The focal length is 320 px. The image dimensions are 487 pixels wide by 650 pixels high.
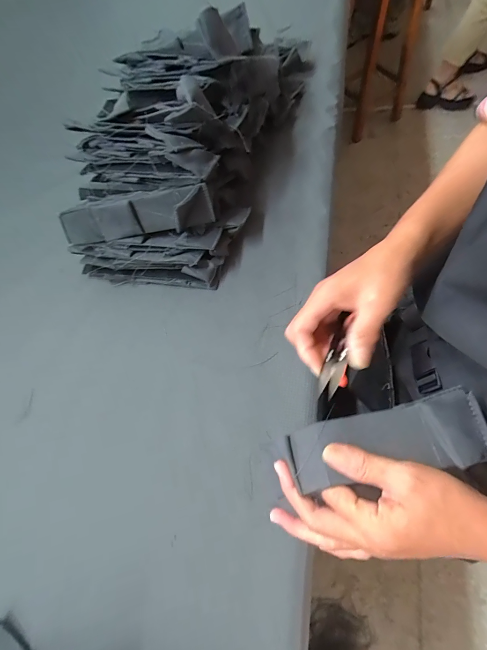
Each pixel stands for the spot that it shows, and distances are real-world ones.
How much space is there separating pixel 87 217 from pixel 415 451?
0.449m

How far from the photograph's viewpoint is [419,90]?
74.81 inches

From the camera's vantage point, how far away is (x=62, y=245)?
1.524 feet

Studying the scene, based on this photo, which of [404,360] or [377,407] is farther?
[377,407]

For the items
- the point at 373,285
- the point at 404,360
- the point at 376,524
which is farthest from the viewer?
the point at 404,360

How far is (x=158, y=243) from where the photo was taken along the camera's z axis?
412mm

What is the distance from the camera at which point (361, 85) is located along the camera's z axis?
1.377 metres

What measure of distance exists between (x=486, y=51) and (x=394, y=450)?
2.356m

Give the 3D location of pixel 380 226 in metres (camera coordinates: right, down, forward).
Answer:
(0.583, -0.422, 1.357)

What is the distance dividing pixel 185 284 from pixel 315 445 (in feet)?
0.889

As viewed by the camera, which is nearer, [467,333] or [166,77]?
[467,333]

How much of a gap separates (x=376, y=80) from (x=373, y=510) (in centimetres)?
175.4

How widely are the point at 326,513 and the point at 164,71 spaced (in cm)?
51.2

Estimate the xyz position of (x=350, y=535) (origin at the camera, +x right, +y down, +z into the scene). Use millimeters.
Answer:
(72, 142, 215)

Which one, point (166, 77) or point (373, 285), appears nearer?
point (373, 285)

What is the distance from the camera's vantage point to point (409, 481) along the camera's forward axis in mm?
195

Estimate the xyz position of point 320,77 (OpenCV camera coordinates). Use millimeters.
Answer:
(136, -440, 563)

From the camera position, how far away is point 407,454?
22.8 cm

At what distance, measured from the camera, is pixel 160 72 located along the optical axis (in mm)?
404

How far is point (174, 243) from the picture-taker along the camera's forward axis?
15.81 inches

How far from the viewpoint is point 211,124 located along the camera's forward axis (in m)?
0.367

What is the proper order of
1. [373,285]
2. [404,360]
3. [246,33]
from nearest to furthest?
[373,285]
[404,360]
[246,33]

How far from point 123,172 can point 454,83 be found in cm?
182.2
